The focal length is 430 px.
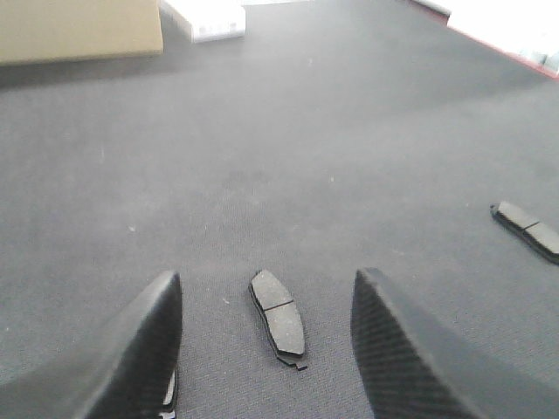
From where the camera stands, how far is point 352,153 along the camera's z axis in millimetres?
663

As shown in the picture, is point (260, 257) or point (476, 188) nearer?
point (260, 257)

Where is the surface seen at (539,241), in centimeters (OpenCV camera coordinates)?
(31.6, 6.0, 50.6)

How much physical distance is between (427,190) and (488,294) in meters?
0.175

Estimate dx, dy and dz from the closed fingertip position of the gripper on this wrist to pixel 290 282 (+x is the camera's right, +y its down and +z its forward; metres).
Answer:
(0.023, 0.069, 0.341)

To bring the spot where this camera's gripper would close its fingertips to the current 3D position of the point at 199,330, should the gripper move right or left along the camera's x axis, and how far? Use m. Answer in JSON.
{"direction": "left", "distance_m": 0.066}

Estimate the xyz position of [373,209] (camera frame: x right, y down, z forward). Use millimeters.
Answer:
(136, 24, 560)

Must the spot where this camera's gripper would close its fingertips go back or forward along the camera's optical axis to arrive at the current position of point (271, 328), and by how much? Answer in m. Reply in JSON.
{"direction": "forward", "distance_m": 0.285}

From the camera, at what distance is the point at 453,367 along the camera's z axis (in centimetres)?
7.3

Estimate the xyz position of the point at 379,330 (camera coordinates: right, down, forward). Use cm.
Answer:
(2.5, 3.2, 9.9)

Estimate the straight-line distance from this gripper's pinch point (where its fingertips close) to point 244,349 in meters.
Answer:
0.304

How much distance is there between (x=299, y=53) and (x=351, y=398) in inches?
30.64

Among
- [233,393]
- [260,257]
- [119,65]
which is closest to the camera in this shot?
[233,393]

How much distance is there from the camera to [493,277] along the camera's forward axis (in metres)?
0.477

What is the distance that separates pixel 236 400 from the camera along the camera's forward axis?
1.199 feet

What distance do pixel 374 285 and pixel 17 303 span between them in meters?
0.436

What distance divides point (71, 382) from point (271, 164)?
0.570 meters

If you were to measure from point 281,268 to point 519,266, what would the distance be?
269 millimetres

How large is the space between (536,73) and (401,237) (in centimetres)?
65.7

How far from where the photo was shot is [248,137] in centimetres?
68.8

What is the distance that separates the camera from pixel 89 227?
0.518 m

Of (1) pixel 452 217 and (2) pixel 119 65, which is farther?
(2) pixel 119 65

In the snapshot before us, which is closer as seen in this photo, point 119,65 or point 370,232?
point 370,232

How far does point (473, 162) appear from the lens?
65.1 centimetres

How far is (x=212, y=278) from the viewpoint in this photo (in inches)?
18.26

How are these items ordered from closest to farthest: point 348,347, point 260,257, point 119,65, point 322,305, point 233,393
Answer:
point 233,393
point 348,347
point 322,305
point 260,257
point 119,65

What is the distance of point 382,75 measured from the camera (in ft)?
2.937
